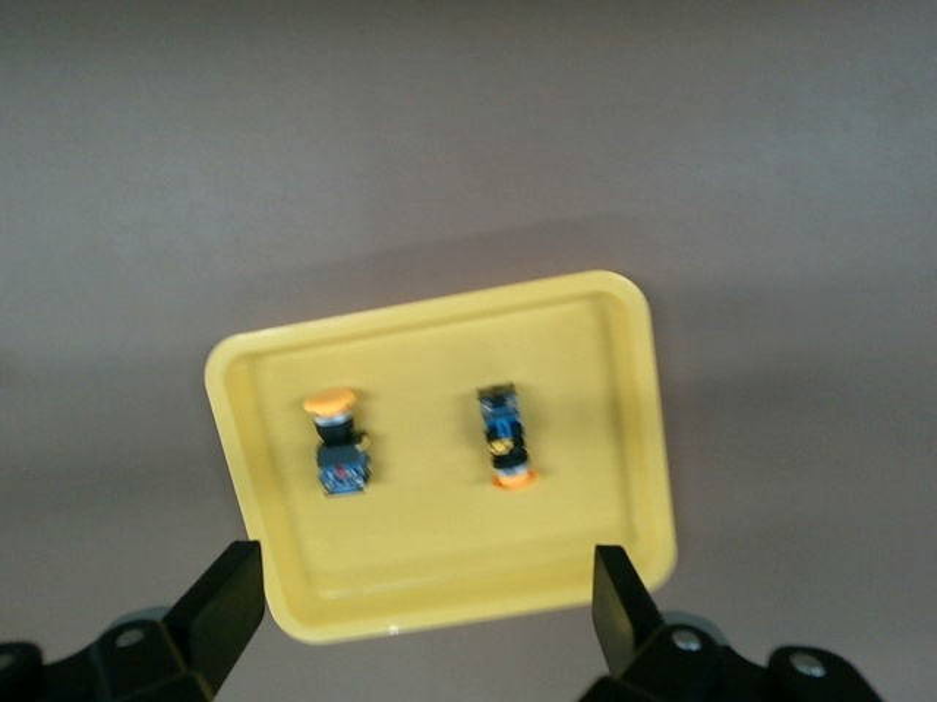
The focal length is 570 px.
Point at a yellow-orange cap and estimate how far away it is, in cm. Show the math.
Position in the image: (327, 402)
Endpoints: (306, 411), (353, 395)
Size in the image = sqrt((353 - 306)**2 + (411 - 395)**2) = 50 px
Actual size ~ 3.7 cm
Distance from the camera = focal length * actual size / size in the image = 570 * 3.7 / 50 = 42.2 cm
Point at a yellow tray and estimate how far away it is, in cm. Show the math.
Position in the image: (437, 547)
Endpoints: (238, 498), (661, 424)
Size in the image = sqrt((661 - 238)**2 + (498 - 424)**2) = 429 px
Actual size ~ 33.2 cm
Distance from the camera = focal length * actual size / size in the image = 570 * 33.2 / 429 = 44.1 cm
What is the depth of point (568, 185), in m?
0.419
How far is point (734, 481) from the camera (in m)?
0.465
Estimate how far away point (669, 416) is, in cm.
45.4
